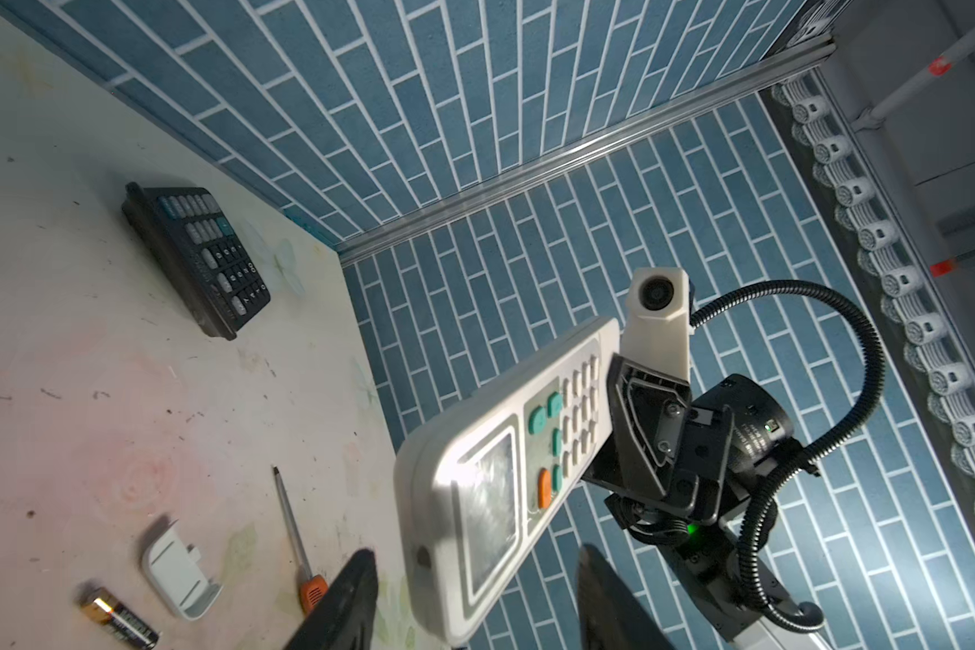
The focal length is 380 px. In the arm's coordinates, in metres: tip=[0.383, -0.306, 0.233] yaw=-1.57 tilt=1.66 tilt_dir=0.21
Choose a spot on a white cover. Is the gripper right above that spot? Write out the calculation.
White cover: pixel (179, 571)
Going straight down, the gripper lands at: (469, 563)
Gap right in the image: about 0.043 m (measured in the arm's xy plane; from this camera angle, the point appears left of the landing spot)
Gap up in the image: about 0.131 m (measured in the arm's xy plane; from this camera angle, the point appears below the landing spot)
Image right, in the arm's axes = (cos(yaw), sin(yaw)) = (cos(-1.57), sin(-1.57)) = (0.001, -1.000)
Image up, in the arm's axes = (-sin(yaw), cos(yaw)) = (1.000, 0.001)
Move = gap right * image right + gap up * image up = 0.043 * (0.001, -1.000) + 0.131 * (1.000, 0.001) = (0.131, -0.043) m
Goal = tip + move = (0.383, -0.306) + (0.131, -0.043) = (0.514, -0.349) m
Length of the move = sqrt(0.131^2 + (-0.043)^2) = 0.138 m
Lined up (within 0.02 m)? 0.138 >= 0.02, so no
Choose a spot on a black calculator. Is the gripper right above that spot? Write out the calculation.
Black calculator: pixel (196, 259)
Going straight down, the gripper lands at: (469, 563)
Gap right in the image: about -0.140 m
Gap up in the image: about 0.250 m
Image right, in the arm's axes = (cos(yaw), sin(yaw)) = (cos(-1.57), sin(-1.57)) = (0.001, -1.000)
Image up, in the arm's axes = (-sin(yaw), cos(yaw)) = (1.000, 0.001)
Move = gap right * image right + gap up * image up = -0.140 * (0.001, -1.000) + 0.250 * (1.000, 0.001) = (0.250, 0.140) m
Goal = tip + move = (0.383, -0.306) + (0.250, 0.140) = (0.633, -0.166) m
Length of the move = sqrt(0.250^2 + 0.140^2) = 0.287 m
Lined up (within 0.02 m)? 0.287 >= 0.02, so no
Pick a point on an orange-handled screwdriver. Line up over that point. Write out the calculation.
Orange-handled screwdriver: pixel (296, 547)
Going straight down, the gripper lands at: (469, 563)
Gap right in the image: about 0.115 m (measured in the arm's xy plane; from this camera angle, the point appears left of the landing spot)
Gap up in the image: about 0.231 m
Image right, in the arm's axes = (cos(yaw), sin(yaw)) = (cos(-1.57), sin(-1.57)) = (0.001, -1.000)
Image up, in the arm's axes = (-sin(yaw), cos(yaw)) = (1.000, 0.001)
Move = gap right * image right + gap up * image up = 0.115 * (0.001, -1.000) + 0.231 * (1.000, 0.001) = (0.231, -0.115) m
Goal = tip + move = (0.383, -0.306) + (0.231, -0.115) = (0.614, -0.421) m
Length of the move = sqrt(0.231^2 + (-0.115)^2) = 0.258 m
Lined up before moving (within 0.02 m)? 0.258 >= 0.02, so no
